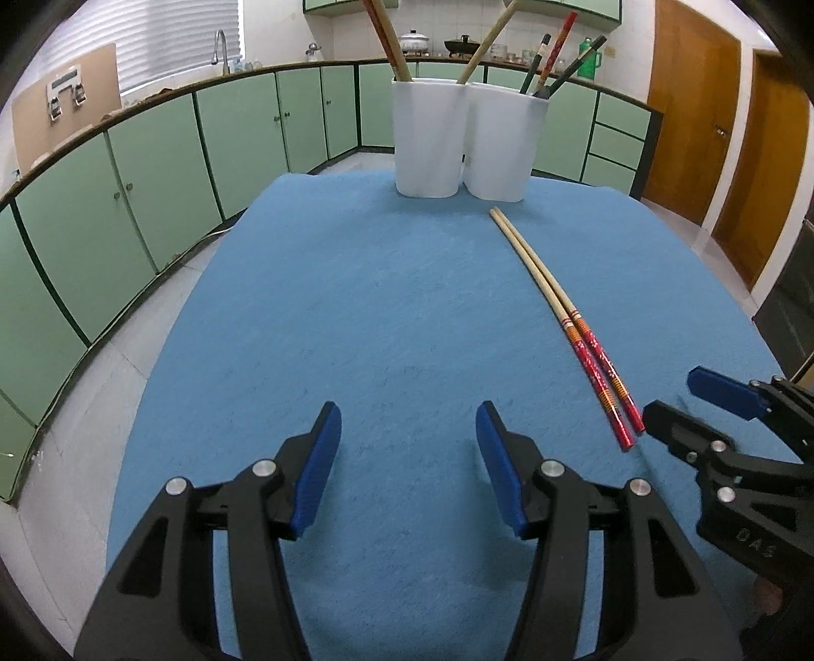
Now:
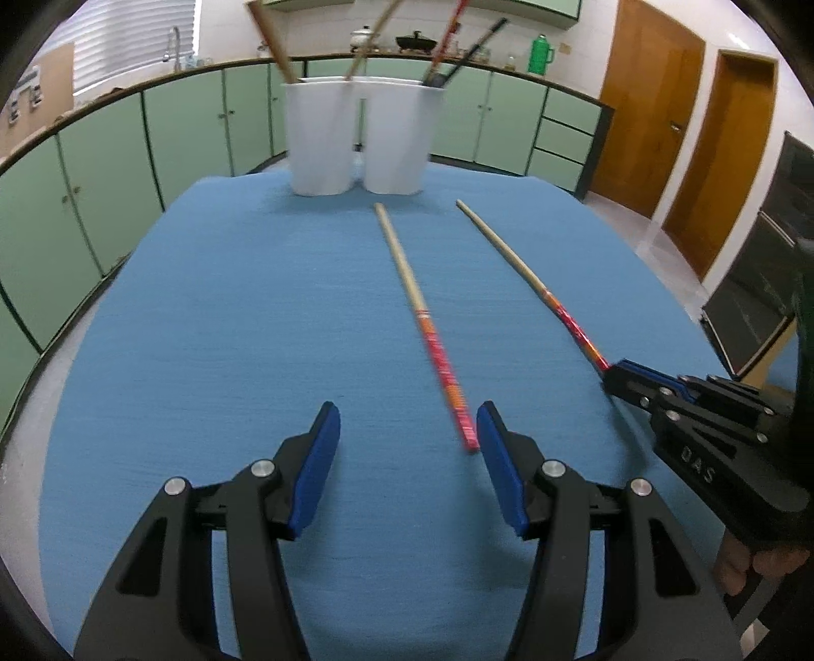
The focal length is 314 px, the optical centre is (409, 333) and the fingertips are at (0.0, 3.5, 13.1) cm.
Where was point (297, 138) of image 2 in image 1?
[405, 139]
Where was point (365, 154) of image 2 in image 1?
[471, 160]
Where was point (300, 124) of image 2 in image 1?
[411, 126]
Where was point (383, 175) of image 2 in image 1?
[490, 181]
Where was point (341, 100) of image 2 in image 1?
[454, 105]
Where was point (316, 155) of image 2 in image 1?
[424, 157]
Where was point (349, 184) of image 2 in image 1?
[455, 188]
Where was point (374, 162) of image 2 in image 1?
[481, 168]
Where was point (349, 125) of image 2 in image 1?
[460, 129]
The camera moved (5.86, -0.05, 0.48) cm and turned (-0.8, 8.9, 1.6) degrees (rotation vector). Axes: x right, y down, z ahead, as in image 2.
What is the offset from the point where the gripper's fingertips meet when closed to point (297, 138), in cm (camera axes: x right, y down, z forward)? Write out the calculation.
In image 1: (405, 139)
Lens distortion: too large to triangulate
Depth by eye ~ 23.4 cm
Right of the camera ~ -10.3 cm
Down from the camera ~ -18.0 cm
Offset = (right, down, depth) - fingertips = (-10.3, -18.0, 23.4) - (0.0, 3.5, 13.1) = (-10.3, -21.5, 10.3) cm
If I closed now, would that point be between the fingertips? no
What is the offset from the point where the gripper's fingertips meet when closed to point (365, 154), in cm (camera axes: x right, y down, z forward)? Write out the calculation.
In image 1: (471, 160)
Lens distortion: too large to triangulate
Depth by eye ~ 27.3 cm
Right of the camera ~ -4.4 cm
Down from the camera ~ -17.7 cm
Offset = (right, down, depth) - fingertips = (-4.4, -17.7, 27.3) - (0.0, 3.5, 13.1) = (-4.4, -21.2, 14.2) cm
If I closed now, would that point be between the fingertips? no
